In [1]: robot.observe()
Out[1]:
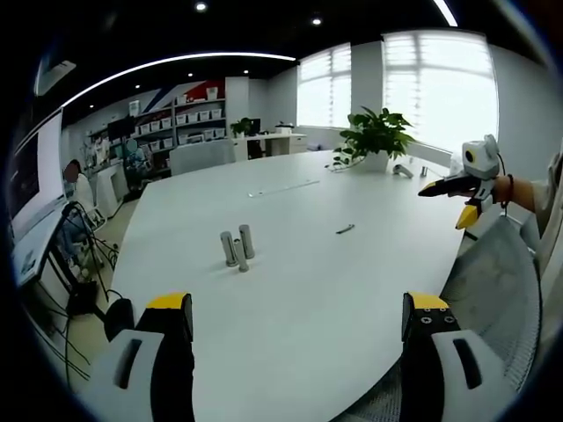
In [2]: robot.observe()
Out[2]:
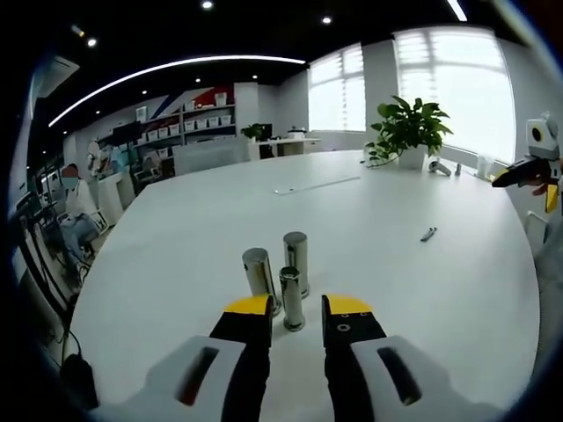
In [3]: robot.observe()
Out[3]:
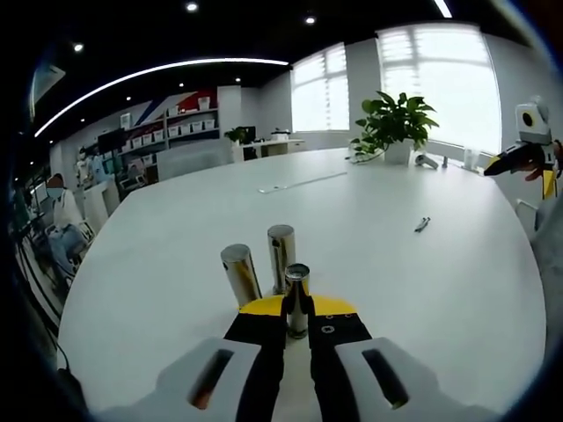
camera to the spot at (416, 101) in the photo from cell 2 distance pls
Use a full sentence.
The range from the camera to the spot at (416, 101) in the photo from cell 2 is 24.8 inches.
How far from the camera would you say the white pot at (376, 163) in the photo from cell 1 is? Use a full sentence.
The depth of the white pot at (376, 163) in the photo from cell 1 is 34.8 inches.
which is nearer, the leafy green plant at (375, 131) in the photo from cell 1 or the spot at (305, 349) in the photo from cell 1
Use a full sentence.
Of the leafy green plant at (375, 131) in the photo from cell 1 and the spot at (305, 349) in the photo from cell 1, the camera is closer to the spot at (305, 349) in the photo from cell 1.
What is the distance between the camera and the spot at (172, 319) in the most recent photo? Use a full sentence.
The spot at (172, 319) in the most recent photo lies at roughly 4.8 inches from the camera.
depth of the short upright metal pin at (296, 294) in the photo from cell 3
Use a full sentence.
The z-distance from the camera to the short upright metal pin at (296, 294) in the photo from cell 3 is 3.8 inches.
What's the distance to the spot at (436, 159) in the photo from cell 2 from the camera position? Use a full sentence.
The camera sees the spot at (436, 159) in the photo from cell 2 at a depth of 43.3 inches.
